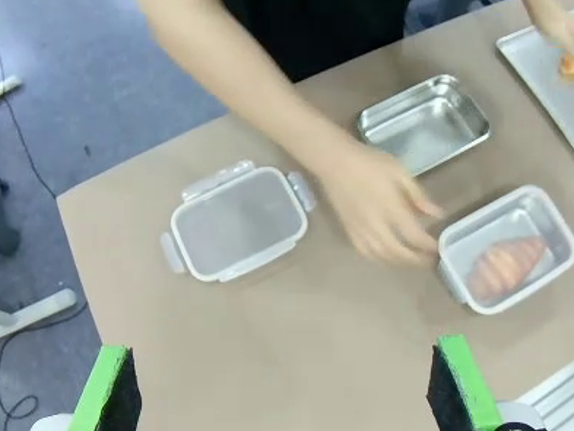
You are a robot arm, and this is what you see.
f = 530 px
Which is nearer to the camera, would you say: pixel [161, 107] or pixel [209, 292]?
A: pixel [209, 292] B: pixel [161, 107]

A

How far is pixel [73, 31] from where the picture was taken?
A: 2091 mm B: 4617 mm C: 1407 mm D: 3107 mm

A

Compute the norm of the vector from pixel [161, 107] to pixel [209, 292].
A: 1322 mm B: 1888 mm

A

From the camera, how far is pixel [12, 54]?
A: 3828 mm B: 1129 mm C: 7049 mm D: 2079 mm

D

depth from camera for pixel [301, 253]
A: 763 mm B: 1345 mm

A

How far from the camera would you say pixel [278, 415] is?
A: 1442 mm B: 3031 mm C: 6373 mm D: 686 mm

D

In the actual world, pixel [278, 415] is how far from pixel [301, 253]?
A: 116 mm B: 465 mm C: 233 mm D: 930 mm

C

